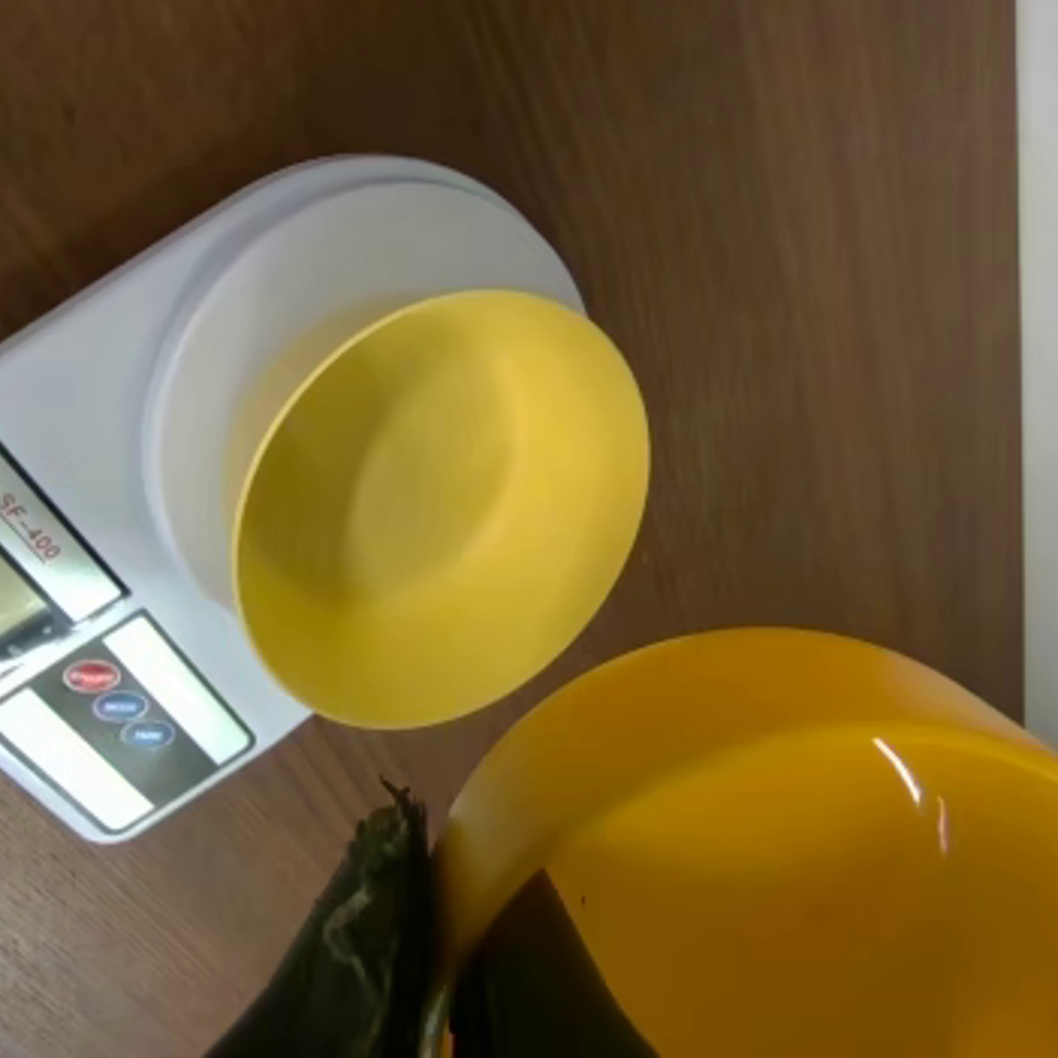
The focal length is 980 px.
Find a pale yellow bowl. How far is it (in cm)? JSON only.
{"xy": [438, 507], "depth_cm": 29.5}
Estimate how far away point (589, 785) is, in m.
0.082
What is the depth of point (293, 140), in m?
0.273
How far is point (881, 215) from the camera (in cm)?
41.3
